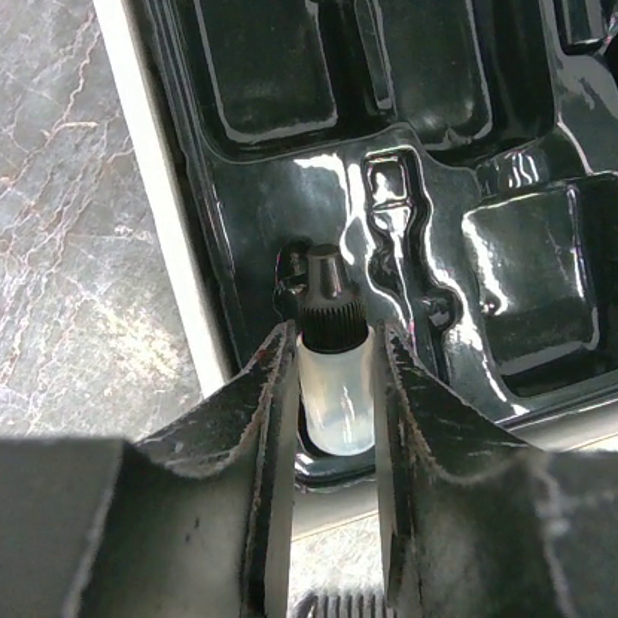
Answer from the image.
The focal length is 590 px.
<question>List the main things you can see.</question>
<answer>Gripper fingers, small capped bottle, black molded tray in a pale-edged box, marbled surface, part of a dark toothed object.</answer>
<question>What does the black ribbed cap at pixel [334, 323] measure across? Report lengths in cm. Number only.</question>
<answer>1.3</answer>
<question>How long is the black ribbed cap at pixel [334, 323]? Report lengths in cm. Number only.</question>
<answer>2.6</answer>
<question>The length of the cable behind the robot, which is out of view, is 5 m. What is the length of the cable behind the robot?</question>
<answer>The cable behind the robot is 5 m long.</answer>
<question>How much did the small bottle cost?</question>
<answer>Can't tell from the photo.</answer>
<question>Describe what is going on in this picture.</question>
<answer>Two dark gripper fingers are on either side of a small translucent bottle with a black cap. The bottle is over a glossy black molded tray with several recessed compartments, set in a pale-edged box. The box rests on a grey, marbled surface.</answer>
